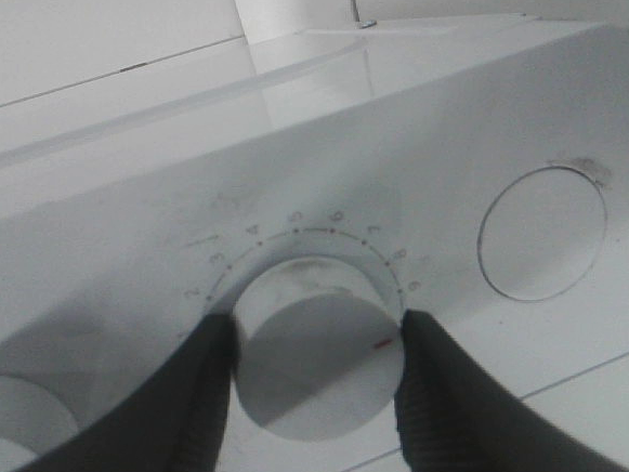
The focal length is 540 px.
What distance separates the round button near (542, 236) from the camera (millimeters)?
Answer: 135 mm
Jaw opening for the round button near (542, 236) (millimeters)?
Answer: 35 mm
